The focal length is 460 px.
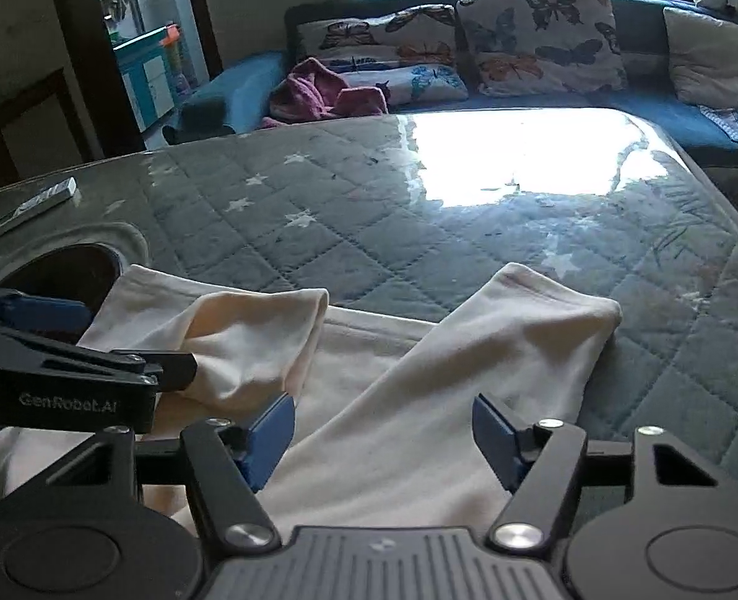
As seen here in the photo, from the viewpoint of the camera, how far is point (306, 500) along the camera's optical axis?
0.582 feet

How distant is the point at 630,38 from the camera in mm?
1407

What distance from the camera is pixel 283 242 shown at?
33.4 cm

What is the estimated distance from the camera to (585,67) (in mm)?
1412

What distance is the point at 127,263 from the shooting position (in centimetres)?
35.6

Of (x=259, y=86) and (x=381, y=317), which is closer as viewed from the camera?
(x=381, y=317)

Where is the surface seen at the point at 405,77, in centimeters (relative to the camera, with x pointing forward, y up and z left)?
(142.4, 75.2, -12.1)

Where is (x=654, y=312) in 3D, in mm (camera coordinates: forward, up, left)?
(229, -8, -164)

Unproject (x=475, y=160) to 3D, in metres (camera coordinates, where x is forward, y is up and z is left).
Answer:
(0.389, 0.124, -0.095)

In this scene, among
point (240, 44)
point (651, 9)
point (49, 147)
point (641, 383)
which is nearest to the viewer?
point (641, 383)

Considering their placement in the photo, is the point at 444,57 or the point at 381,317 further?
the point at 444,57

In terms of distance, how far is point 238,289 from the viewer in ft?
0.986

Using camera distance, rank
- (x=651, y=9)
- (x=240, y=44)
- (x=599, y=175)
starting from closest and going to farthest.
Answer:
(x=599, y=175)
(x=651, y=9)
(x=240, y=44)

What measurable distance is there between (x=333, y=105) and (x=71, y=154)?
1784 mm

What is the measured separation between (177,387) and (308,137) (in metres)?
0.363

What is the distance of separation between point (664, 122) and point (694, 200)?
1.215m

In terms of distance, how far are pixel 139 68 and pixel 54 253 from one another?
2.991m

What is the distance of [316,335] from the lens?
24.2cm

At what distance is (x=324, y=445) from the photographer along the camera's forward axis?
0.643 ft

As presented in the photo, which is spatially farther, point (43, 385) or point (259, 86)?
point (259, 86)

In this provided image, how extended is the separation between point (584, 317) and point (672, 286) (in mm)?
89

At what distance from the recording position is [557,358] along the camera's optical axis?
201 mm

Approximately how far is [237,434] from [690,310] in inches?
10.00
